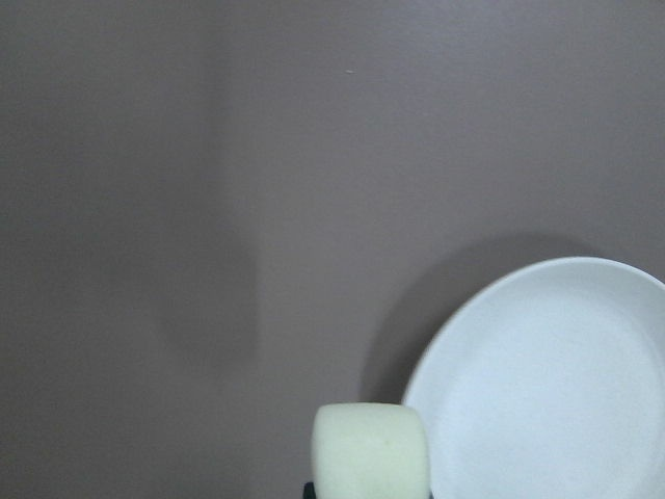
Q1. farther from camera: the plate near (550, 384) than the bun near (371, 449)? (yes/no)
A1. Yes

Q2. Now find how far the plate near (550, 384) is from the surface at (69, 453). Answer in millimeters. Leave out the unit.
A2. 274

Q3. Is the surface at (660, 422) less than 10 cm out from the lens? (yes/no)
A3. No

